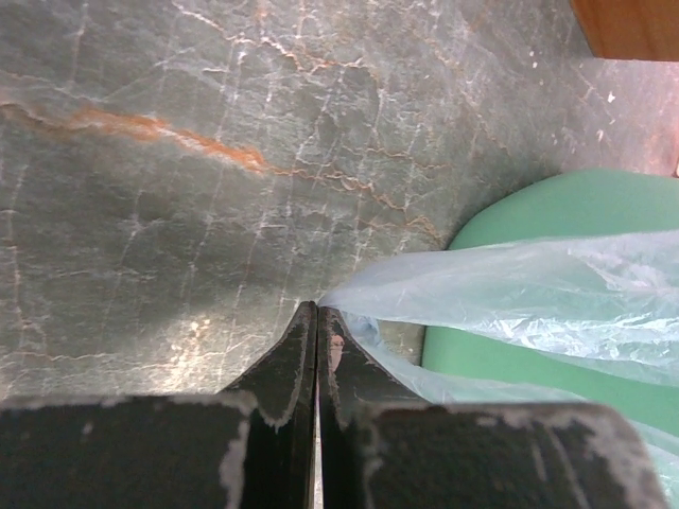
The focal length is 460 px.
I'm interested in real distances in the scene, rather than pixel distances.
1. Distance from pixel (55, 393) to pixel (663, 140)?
approximately 50.6cm
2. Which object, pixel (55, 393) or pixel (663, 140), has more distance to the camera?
pixel (663, 140)
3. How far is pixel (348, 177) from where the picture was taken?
approximately 16.3cm
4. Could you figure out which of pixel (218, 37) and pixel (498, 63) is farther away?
pixel (498, 63)
